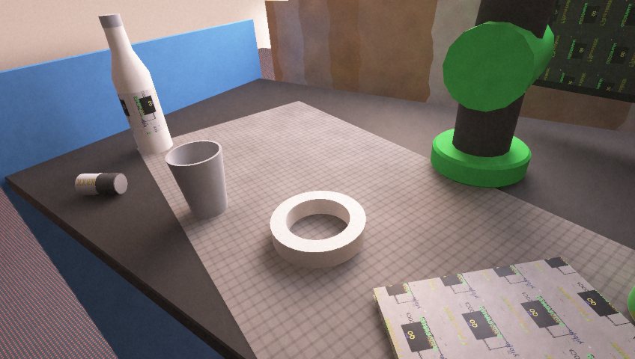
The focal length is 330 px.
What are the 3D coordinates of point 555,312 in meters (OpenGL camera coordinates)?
(0.204, -0.113, -0.286)

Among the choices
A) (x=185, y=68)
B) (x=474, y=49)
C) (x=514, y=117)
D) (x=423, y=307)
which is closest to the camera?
(x=423, y=307)

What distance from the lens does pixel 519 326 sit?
0.909 ft

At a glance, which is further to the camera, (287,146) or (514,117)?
(287,146)

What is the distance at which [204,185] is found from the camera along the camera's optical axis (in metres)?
0.411

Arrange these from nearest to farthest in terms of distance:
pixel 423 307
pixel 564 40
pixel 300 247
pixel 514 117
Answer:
pixel 423 307 < pixel 300 247 < pixel 514 117 < pixel 564 40

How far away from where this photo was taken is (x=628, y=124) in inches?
25.08

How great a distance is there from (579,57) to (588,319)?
439 mm

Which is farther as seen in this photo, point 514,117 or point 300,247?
point 514,117

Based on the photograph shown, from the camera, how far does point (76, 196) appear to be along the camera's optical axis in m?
0.514

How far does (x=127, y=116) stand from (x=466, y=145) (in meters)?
0.556

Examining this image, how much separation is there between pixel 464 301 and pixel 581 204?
9.65 inches

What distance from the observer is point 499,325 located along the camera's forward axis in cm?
27.9

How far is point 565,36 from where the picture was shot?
0.530 meters

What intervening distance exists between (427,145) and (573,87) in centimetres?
24.8

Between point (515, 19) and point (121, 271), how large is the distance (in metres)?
0.530

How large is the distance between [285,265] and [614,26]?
571 mm

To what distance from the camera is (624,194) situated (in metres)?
0.432

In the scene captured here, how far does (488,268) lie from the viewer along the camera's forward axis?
343 mm

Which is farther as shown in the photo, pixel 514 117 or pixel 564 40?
pixel 564 40

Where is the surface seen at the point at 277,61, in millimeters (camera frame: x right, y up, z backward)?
(-127, 374, -1061)

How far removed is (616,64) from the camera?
496 millimetres

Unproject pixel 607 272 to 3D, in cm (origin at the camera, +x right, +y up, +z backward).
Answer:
(28.6, -9.2, -33.0)
